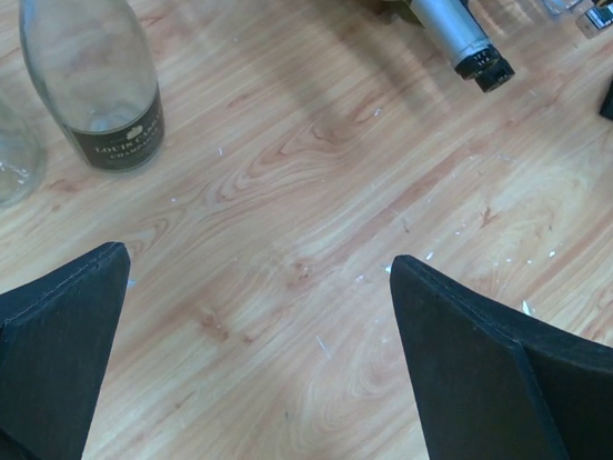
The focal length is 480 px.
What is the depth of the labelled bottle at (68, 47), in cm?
29.0
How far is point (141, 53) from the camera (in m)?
0.31
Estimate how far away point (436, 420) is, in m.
0.11
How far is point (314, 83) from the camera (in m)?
0.49
